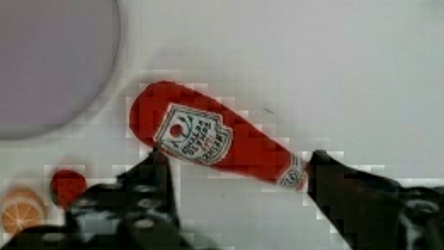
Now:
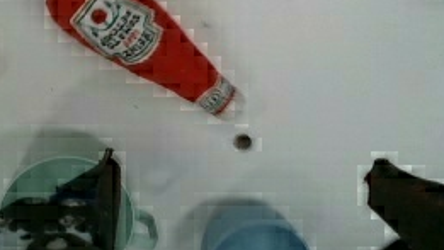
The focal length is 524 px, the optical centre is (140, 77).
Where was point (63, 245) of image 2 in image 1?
on the gripper
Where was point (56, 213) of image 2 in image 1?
on the gripper
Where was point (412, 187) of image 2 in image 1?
on the gripper
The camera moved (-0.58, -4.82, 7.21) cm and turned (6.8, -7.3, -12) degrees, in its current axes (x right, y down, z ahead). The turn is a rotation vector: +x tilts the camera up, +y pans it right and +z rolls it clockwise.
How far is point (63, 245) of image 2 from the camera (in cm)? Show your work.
In image 1: it moves with the camera, so can't triangulate
Depth ≈ 10.0 cm
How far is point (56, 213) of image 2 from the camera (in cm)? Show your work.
In image 1: it moves with the camera, so can't triangulate
Depth ≈ 11.7 cm
